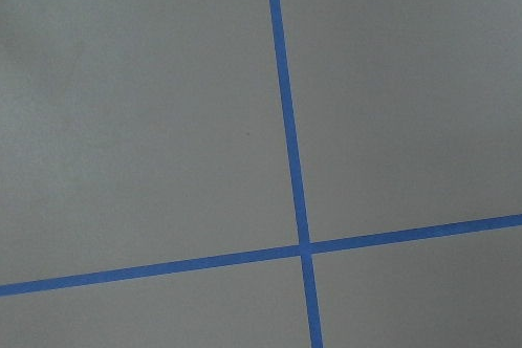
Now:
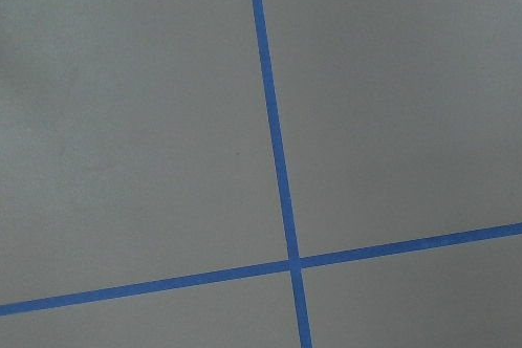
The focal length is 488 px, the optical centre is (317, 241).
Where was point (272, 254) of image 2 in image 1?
[281, 238]
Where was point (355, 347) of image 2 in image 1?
[366, 336]
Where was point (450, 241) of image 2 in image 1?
[466, 229]
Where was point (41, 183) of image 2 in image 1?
[44, 160]
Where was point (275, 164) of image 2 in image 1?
[286, 145]
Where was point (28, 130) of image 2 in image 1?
[32, 105]
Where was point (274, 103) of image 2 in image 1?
[286, 82]
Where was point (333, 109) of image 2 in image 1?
[348, 90]
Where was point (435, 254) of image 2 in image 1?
[450, 242]
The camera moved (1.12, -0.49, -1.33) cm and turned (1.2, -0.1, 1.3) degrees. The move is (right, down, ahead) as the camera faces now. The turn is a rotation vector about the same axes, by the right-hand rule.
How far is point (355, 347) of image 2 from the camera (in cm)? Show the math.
Same point in image 1: (366, 336)
Lens distortion: small
Corrected for the turn = (366, 336) rotated by (-1.2, 0.1, -1.3) degrees = (369, 346)
Disparity in x = 369 - 355 = 14 px
Pixels from centre = 369 - 317 = 52 px
Depth = (focal length · move right - pixels from centre · move ahead) / disparity = (488 · 1.12 - 52 · (-1.33)) / 14 = (546.56 - (-69.16)) / 14 = 615.72 / 14 = 44.0 cm
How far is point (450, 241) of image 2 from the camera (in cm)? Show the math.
Same point in image 1: (466, 229)
Lens distortion: small
Corrected for the turn = (466, 229) rotated by (-1.2, 0.1, -1.3) degrees = (467, 236)
Disparity in x = 467 - 450 = 17 px
Pixels from centre = 467 - 317 = 150 px
Depth = (focal length · move right - pixels from centre · move ahead) / disparity = (488 · 1.12 - 150 · (-1.33)) / 17 = (546.56 - (-199.5)) / 17 = 746.06 / 17 = 43.9 cm
